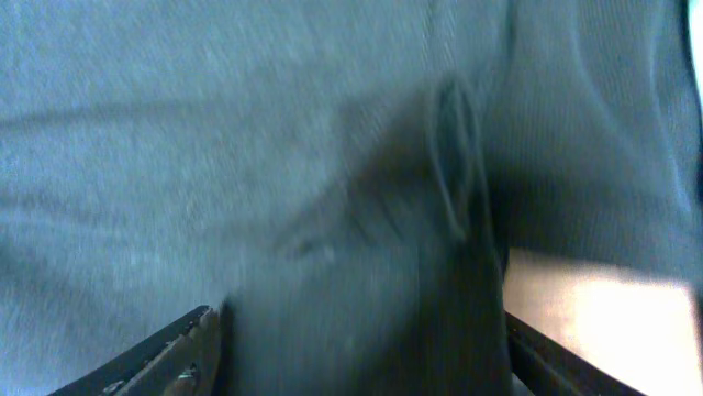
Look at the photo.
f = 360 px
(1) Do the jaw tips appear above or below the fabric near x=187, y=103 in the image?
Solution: below
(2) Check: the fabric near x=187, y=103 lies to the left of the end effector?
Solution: yep
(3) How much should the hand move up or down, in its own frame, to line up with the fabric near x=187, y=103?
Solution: up 0.052 m
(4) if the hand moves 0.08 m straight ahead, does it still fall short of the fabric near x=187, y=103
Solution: nope
